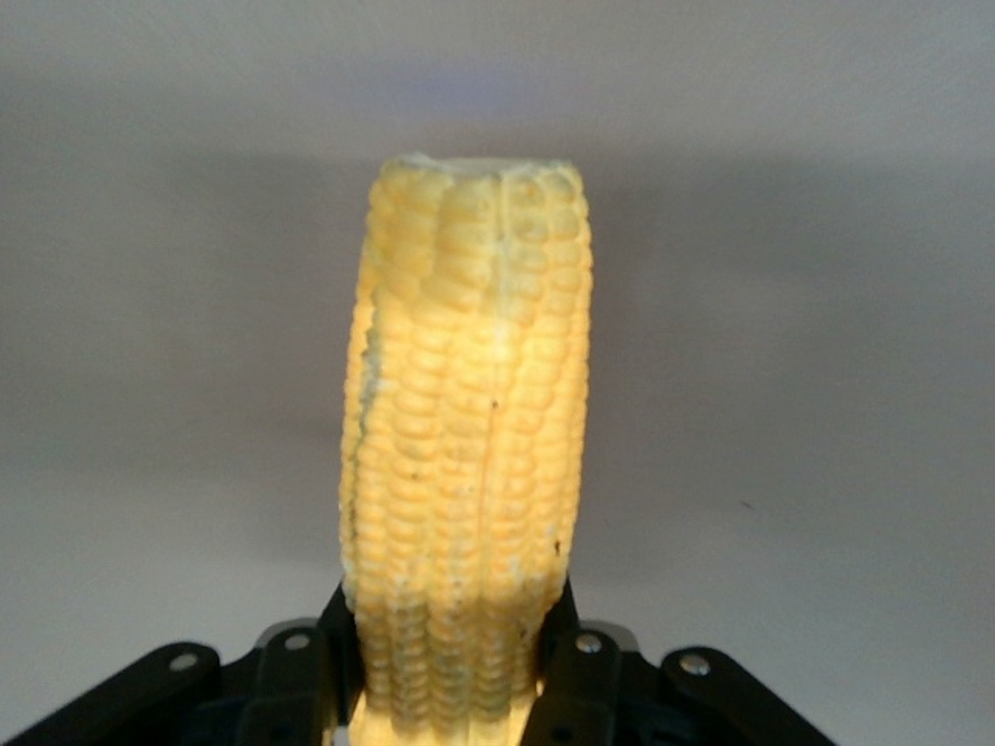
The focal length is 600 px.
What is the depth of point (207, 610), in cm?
26.5
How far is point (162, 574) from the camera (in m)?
0.255
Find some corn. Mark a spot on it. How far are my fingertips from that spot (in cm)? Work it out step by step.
Where the fingertips would meet: pixel (461, 594), depth ~ 16.4 cm
Corn: pixel (468, 342), depth ~ 10.4 cm
Ahead = object depth - fingertip depth = 10.4 - 16.4 = -6.0 cm
Right of the fingertips ~ 0.5 cm
Down from the fingertips ~ -6.5 cm
Straight-line distance = sqrt(ahead**2 + right**2 + down**2) = sqrt((-6.0)**2 + 0.5**2 + (-6.5)**2) = 8.9 cm
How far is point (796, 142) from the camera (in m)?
0.180
